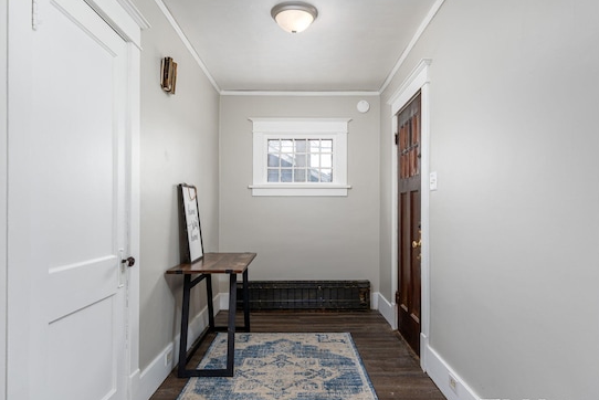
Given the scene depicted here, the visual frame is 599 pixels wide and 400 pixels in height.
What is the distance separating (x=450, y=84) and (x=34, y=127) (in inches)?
87.0

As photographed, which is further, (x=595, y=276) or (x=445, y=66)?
(x=445, y=66)

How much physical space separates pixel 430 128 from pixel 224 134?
2.67m

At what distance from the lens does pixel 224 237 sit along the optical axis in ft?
15.0

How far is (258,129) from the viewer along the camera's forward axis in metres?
4.57

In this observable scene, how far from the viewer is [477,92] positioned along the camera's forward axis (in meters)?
1.98

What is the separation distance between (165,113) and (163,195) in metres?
0.59

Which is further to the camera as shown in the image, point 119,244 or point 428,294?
point 428,294

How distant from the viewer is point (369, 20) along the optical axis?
2828mm

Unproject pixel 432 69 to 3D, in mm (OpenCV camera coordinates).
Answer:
(954, -936, 2645)

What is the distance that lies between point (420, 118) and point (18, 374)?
288 cm

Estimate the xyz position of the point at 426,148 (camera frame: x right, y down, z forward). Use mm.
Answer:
(958, -387, 2786)

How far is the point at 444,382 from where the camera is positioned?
2.35 m

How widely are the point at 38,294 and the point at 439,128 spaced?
242 cm

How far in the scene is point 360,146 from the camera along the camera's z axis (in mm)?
4567

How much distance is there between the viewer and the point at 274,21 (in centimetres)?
284

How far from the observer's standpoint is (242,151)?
4.59m

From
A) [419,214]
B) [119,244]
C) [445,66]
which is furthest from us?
[419,214]

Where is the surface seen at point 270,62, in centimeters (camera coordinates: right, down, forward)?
(-29, -136, 367)

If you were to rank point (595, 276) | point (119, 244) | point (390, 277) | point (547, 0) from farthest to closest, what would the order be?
point (390, 277)
point (119, 244)
point (547, 0)
point (595, 276)

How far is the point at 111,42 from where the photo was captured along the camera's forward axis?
1951mm

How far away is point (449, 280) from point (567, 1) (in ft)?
5.26

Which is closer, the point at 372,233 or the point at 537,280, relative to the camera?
the point at 537,280
